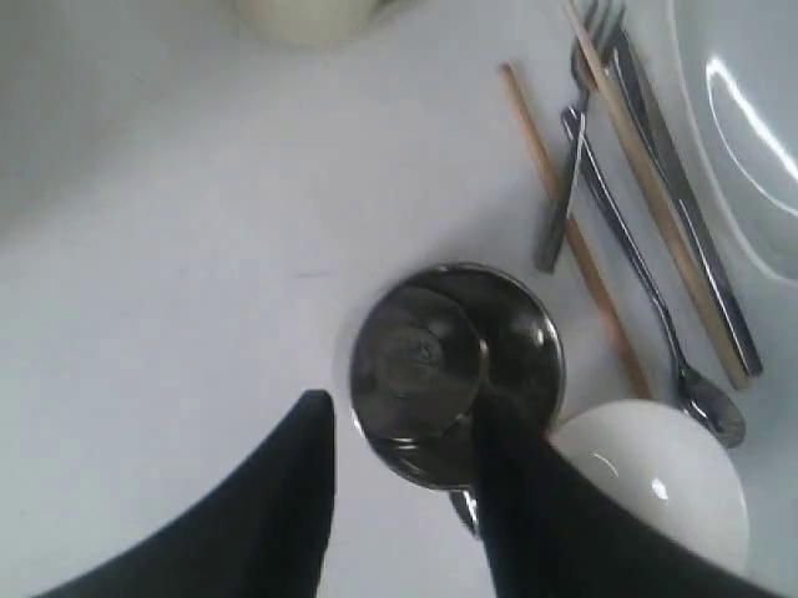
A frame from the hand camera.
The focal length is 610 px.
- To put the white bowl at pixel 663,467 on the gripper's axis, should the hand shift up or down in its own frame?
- Down.
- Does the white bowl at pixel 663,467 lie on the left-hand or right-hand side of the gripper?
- right
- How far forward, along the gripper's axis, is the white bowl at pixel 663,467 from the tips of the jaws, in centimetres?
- Approx. 13.4 centimetres.
